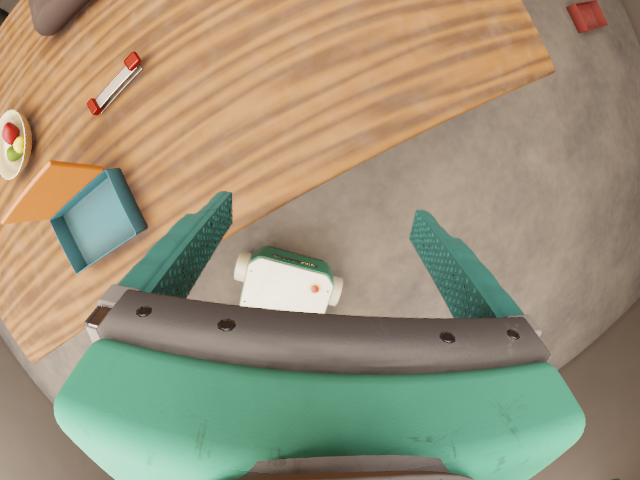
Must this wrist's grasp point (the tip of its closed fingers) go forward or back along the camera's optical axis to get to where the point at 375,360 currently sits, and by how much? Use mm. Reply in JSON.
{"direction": "back", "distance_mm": 142}

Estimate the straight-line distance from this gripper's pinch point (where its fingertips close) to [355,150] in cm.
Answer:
32.4

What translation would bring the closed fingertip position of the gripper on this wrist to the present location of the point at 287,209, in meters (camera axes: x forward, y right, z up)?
(1.107, -0.146, 0.118)

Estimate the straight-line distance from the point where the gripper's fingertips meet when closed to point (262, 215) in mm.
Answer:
340

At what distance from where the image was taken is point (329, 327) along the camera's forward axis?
0.075 m

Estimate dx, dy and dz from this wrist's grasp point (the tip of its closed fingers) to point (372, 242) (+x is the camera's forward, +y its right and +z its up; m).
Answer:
(1.158, 0.239, -0.029)

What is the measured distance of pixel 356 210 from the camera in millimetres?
1320

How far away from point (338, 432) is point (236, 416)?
19 mm

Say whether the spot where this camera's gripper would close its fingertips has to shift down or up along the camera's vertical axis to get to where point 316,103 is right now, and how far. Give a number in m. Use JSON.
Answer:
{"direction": "up", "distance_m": 0.214}

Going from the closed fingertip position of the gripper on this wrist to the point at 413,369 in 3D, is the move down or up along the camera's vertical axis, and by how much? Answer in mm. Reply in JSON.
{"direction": "down", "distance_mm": 48}

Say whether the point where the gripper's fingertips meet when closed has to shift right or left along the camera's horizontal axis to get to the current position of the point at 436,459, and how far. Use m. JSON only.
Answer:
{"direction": "right", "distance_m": 0.018}

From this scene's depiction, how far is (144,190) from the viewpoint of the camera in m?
0.507

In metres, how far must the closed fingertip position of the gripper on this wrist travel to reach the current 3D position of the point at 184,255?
0.107

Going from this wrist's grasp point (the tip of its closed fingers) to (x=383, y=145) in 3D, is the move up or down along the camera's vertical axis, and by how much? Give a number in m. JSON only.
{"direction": "up", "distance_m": 0.147}

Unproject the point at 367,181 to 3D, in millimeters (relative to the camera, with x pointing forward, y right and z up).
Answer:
(1283, 208, 256)

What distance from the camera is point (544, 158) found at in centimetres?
124.4

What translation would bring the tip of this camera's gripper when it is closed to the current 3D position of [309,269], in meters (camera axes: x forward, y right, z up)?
(0.968, -0.044, -0.133)

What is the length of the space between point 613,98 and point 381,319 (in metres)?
2.341

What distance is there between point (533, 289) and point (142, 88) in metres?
2.002

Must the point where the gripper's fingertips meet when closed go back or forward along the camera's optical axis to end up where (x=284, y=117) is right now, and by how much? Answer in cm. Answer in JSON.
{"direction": "forward", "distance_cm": 27.0}
